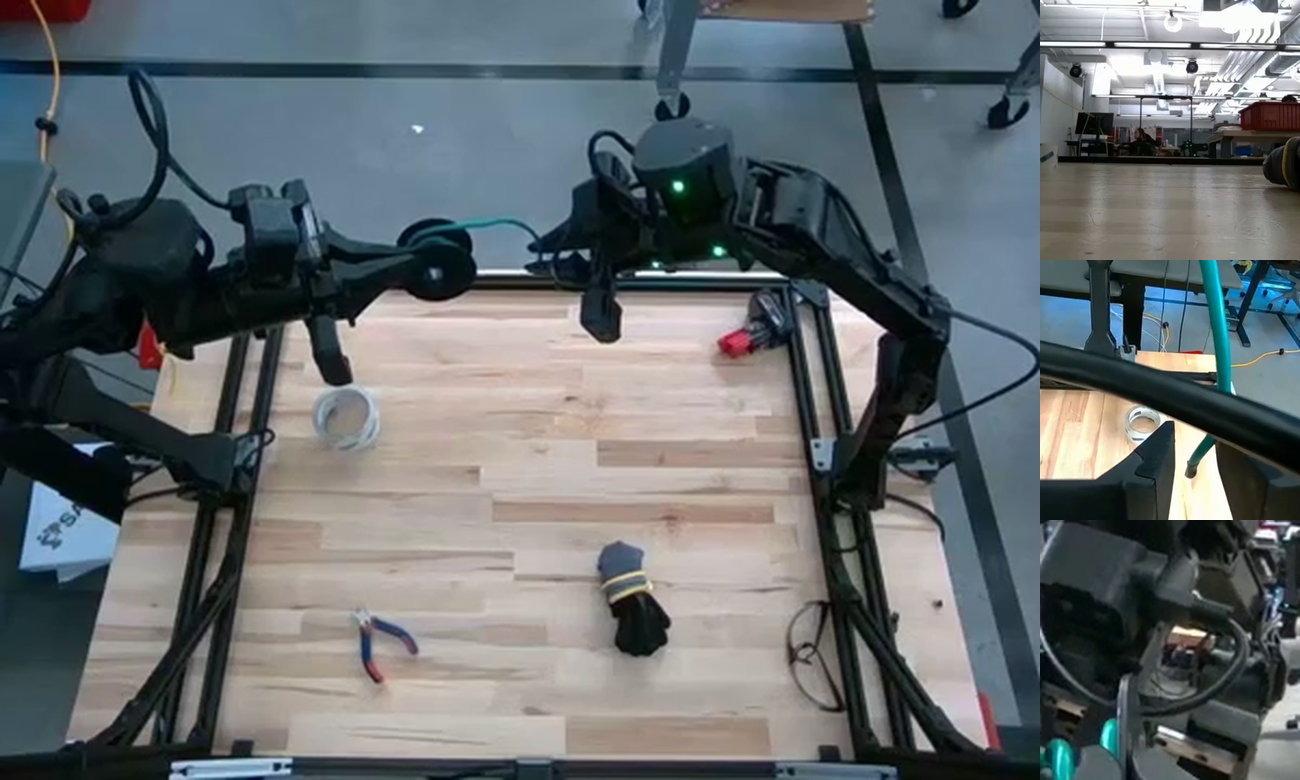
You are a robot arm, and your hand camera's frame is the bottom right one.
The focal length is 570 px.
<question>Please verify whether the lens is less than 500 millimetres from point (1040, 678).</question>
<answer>Yes</answer>
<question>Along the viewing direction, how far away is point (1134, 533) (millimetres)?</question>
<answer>Around 297 millimetres.</answer>
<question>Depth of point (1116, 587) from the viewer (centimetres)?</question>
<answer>It's roughly 25.2 centimetres from the lens.</answer>
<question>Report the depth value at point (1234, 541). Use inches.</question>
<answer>14.8 inches or so.</answer>
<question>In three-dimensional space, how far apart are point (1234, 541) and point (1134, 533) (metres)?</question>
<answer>~0.097 metres</answer>
